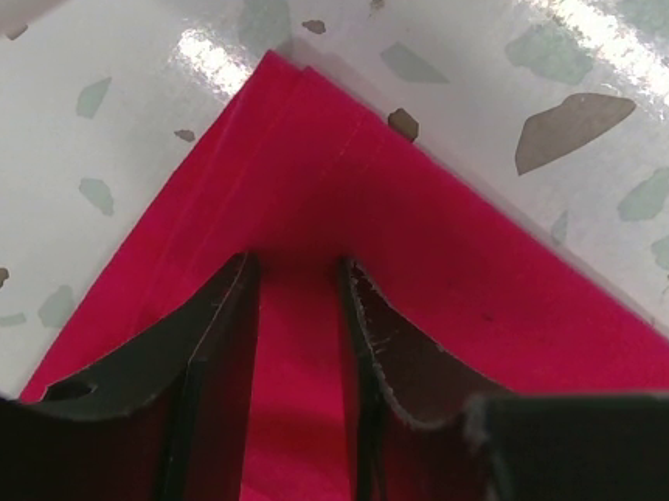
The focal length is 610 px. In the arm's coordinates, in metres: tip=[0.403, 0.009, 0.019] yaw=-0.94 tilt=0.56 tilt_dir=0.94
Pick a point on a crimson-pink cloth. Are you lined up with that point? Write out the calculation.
Crimson-pink cloth: at (300, 179)
Spot straight below the gripper: (299, 262)
Error right in the image ≈ 0.001 m
Error up in the image ≈ 0.022 m
Image right, in the arm's axes = (cos(yaw), sin(yaw)) = (cos(-0.94), sin(-0.94)) = (0.590, -0.808)
Image up, in the arm's axes = (-sin(yaw), cos(yaw)) = (0.808, 0.590)
Move = error right × image right + error up × image up = 0.001 × (0.590, -0.808) + 0.022 × (0.808, 0.590) = (0.018, 0.012) m
New position = tip + move = (0.403, 0.009) + (0.018, 0.012) = (0.421, 0.021) m
Length of the move = √(0.018² + 0.012²) = 0.022 m
Lined up (within 0.02 m)? 0.022 ≥ 0.02, so no
